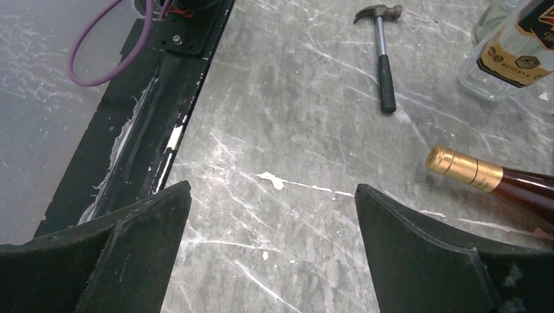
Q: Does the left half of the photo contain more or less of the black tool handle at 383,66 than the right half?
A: Less.
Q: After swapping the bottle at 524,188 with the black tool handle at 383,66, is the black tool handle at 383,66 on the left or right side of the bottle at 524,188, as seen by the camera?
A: Right.
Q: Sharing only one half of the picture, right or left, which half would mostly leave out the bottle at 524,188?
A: Left.
